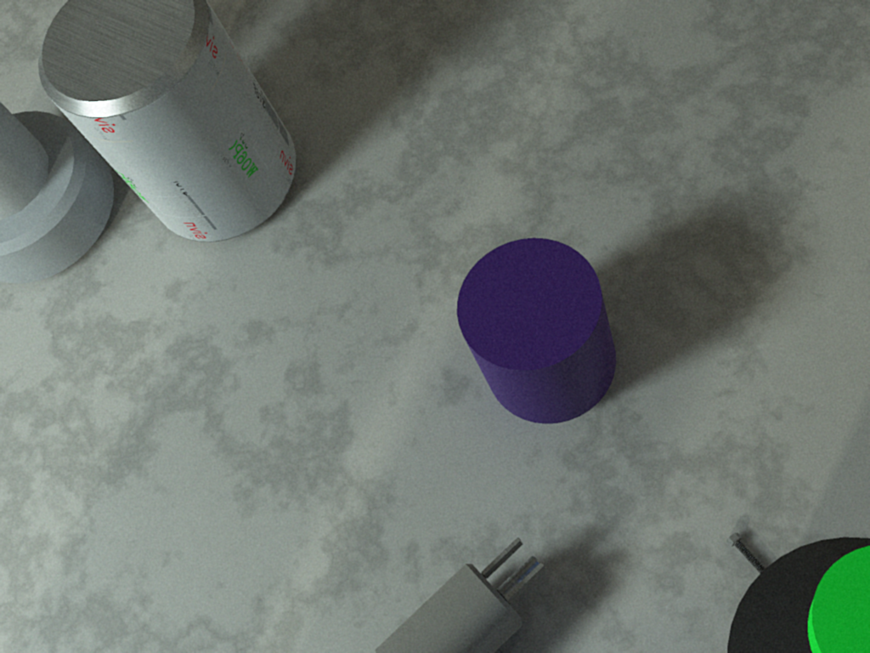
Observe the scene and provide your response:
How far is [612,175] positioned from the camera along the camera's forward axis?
49.4cm

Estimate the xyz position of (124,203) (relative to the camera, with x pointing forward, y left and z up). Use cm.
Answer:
(55.2, 15.3, 6.0)

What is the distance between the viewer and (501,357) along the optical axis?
1.334ft

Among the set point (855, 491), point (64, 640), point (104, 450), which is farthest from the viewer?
point (104, 450)

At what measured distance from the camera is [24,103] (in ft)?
1.956

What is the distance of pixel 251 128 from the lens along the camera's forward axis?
484mm

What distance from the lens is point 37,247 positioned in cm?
51.9

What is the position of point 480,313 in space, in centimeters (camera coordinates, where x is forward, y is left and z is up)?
(41.6, -1.7, 0.5)

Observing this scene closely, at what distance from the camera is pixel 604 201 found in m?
0.489

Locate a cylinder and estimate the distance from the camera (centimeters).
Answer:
[539, 329], 40.8 centimeters

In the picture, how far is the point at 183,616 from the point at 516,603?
0.449ft

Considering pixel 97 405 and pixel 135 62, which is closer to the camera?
pixel 135 62

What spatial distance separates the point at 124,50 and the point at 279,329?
13.6 cm

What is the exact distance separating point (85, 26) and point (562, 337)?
229 mm

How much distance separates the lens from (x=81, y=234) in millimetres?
532

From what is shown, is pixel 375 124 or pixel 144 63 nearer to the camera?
pixel 144 63

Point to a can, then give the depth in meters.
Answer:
(171, 111), 0.441 meters

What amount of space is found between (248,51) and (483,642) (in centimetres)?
32.9

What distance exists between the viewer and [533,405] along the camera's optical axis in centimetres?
43.6
